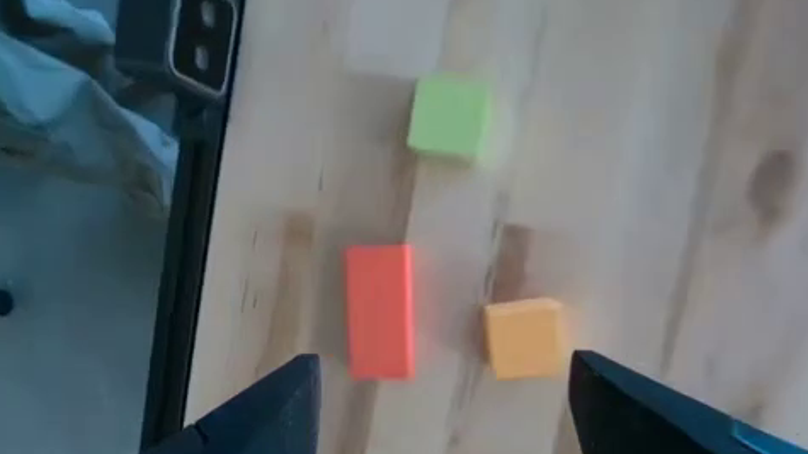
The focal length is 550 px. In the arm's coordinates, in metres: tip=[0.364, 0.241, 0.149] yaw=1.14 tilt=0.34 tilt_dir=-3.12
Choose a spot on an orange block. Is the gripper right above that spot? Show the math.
Orange block: at (526, 337)
Going straight down, the gripper lands at: (469, 302)
Error right in the image ≈ 0.024 m
Error up in the image ≈ -0.012 m
Image right, in the arm's axes = (cos(yaw), sin(yaw)) = (cos(1.14), sin(1.14)) = (0.418, 0.909)
Image up, in the arm's axes = (-sin(yaw), cos(yaw)) = (-0.909, 0.418)
Move = error right × image right + error up × image up = 0.024 × (0.418, 0.909) + (-0.012) × (-0.909, 0.418) = (0.021, 0.017) m
Goal = tip + move = (0.364, 0.241) + (0.021, 0.017) = (0.385, 0.258) m
Length of the move = √(0.021² + 0.017²) = 0.027 m
Lined up (within 0.02 m)? 0.027 ≥ 0.02, so no
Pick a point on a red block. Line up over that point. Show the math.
Red block: at (380, 310)
Going straight down, the gripper lands at: (469, 302)
Error right in the image ≈ -0.039 m
Error up in the image ≈ -0.003 m
Image right, in the arm's axes = (cos(yaw), sin(yaw)) = (cos(1.14), sin(1.14)) = (0.418, 0.909)
Image up, in the arm's axes = (-sin(yaw), cos(yaw)) = (-0.909, 0.418)
Move = error right × image right + error up × image up = -0.039 × (0.418, 0.909) + (-0.003) × (-0.909, 0.418) = (-0.014, -0.037) m
Goal = tip + move = (0.364, 0.241) + (-0.014, -0.037) = (0.350, 0.204) m
Length of the move = √((-0.014)² + (-0.037)²) = 0.040 m
Lined up before the move (within 0.02 m)? 0.040 ≥ 0.02, so no
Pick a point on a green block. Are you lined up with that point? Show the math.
Green block: at (449, 113)
Going straight down, the gripper lands at: (469, 302)
Error right in the image ≈ -0.008 m
Error up in the image ≈ 0.080 m
Image right, in the arm's axes = (cos(yaw), sin(yaw)) = (cos(1.14), sin(1.14)) = (0.418, 0.909)
Image up, in the arm's axes = (-sin(yaw), cos(yaw)) = (-0.909, 0.418)
Move = error right × image right + error up × image up = -0.008 × (0.418, 0.909) + 0.080 × (-0.909, 0.418) = (-0.076, 0.026) m
Goal = tip + move = (0.364, 0.241) + (-0.076, 0.026) = (0.288, 0.267) m
Length of the move = √((-0.076)² + 0.026²) = 0.080 m
Lined up (within 0.02 m)? 0.080 ≥ 0.02, so no
